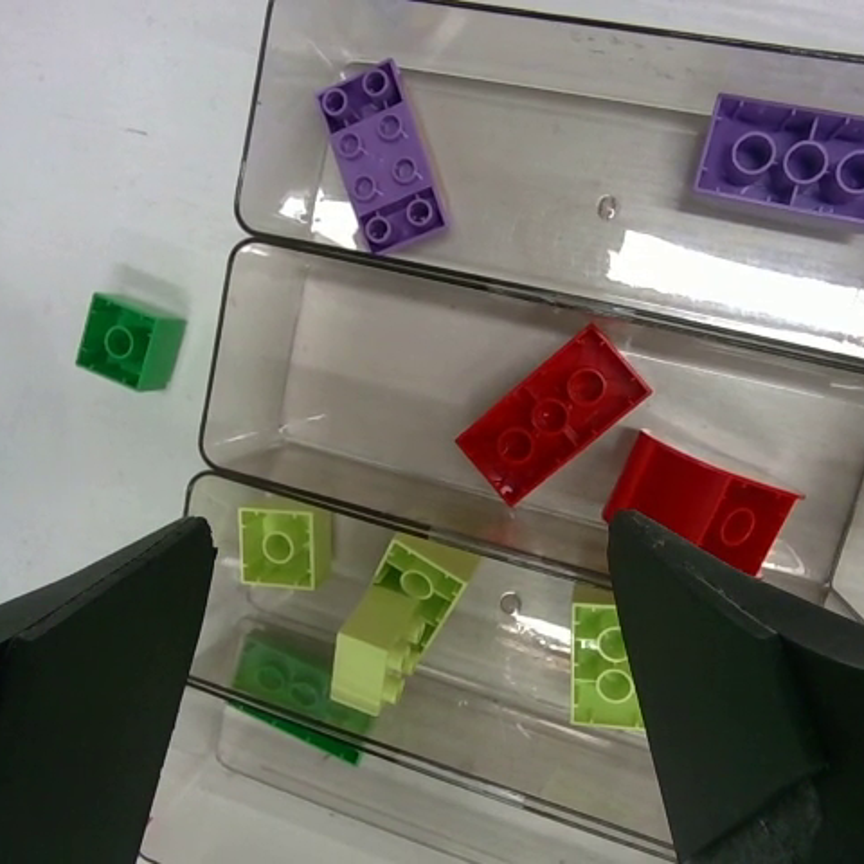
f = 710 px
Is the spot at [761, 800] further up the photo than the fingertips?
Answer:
No.
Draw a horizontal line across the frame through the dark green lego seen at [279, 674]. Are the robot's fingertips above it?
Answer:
Yes.
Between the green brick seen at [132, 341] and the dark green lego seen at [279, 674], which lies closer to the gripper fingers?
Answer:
The dark green lego.
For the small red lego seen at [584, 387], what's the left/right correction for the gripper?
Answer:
57 millimetres right.
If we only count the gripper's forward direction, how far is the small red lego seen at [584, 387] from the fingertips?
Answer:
Roughly 90 millimetres.
